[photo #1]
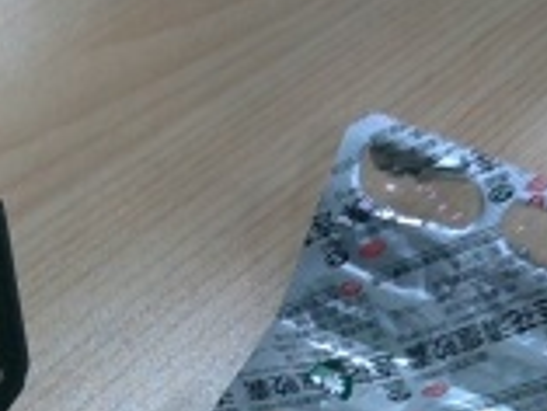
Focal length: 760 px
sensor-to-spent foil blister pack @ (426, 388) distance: 130 mm.
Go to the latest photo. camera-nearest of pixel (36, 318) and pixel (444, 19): Pixel (36, 318).
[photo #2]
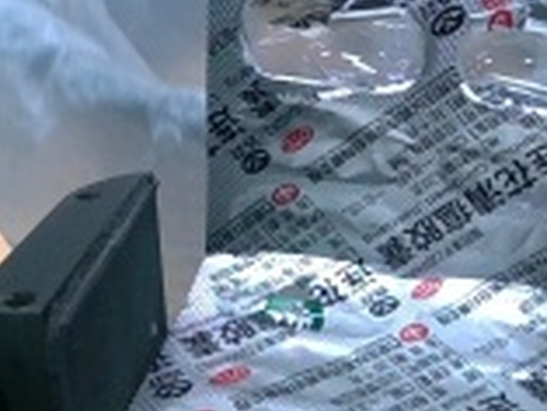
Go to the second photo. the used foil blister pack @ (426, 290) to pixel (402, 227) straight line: 11 mm.
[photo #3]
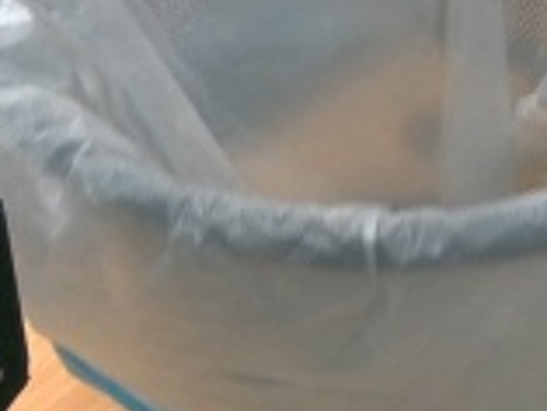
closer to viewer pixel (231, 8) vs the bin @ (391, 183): Pixel (231, 8).
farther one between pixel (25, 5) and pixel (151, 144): Pixel (151, 144).
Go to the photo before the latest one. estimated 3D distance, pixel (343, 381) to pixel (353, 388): 2 mm.
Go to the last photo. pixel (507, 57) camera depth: 336 mm.
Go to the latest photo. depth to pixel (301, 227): 142 mm.
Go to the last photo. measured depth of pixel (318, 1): 321 mm.
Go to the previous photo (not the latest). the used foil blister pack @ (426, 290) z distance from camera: 119 mm.
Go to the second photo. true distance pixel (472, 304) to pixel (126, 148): 92 mm.
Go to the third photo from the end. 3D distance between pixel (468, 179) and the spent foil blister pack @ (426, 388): 37 mm.
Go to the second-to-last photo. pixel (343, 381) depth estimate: 103 mm.
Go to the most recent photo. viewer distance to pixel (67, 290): 182 mm.
